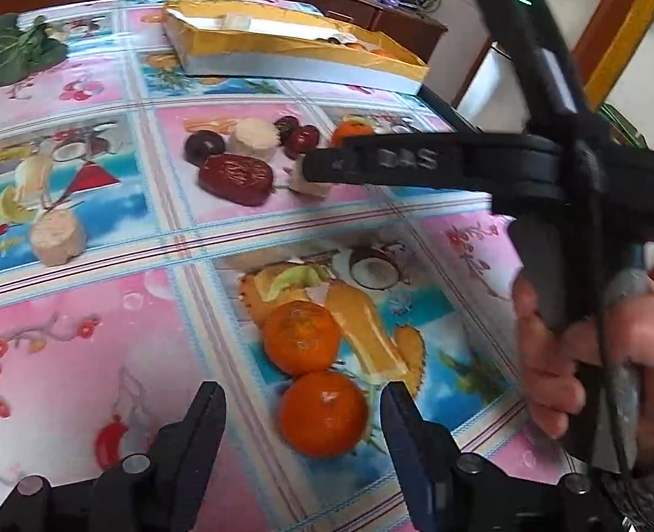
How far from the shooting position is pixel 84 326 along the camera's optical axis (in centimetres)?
13.6

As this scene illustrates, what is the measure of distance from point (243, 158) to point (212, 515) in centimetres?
17.8

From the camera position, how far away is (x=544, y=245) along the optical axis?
134 millimetres

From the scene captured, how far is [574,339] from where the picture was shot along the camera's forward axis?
0.407 feet

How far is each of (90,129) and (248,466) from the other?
0.239 m

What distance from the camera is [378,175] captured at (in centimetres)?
13.7

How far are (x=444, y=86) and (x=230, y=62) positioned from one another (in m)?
1.532

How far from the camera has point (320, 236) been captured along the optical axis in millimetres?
218

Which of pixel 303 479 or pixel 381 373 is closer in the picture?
pixel 303 479

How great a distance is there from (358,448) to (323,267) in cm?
9.7

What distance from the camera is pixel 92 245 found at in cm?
16.3

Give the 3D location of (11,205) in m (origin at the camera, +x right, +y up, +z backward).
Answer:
(-0.180, 0.039, -0.159)

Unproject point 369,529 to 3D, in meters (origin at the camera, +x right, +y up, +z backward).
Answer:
(0.018, -0.102, -0.120)

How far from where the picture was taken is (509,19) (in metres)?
0.104

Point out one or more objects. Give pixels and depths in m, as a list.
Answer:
- tabletop (60,369): 0.121 m

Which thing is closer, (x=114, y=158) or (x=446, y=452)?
(x=446, y=452)

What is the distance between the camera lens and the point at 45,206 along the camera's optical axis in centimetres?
16.7

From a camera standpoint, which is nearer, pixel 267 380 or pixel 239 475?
pixel 239 475
